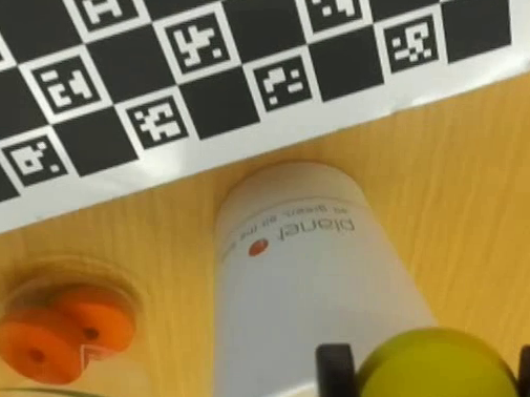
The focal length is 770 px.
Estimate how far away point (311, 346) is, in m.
0.198
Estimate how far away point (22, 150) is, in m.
0.231
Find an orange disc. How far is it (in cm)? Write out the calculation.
Position in the image: (38, 343)
Edges: (37, 309), (37, 381)
Apparent span = 381 - 309 = 72 px
Physical span ~ 2.7 cm
Depth = focal length * physical span / apparent span = 770 * 2.7 / 72 = 28.9 cm
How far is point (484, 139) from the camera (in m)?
0.282
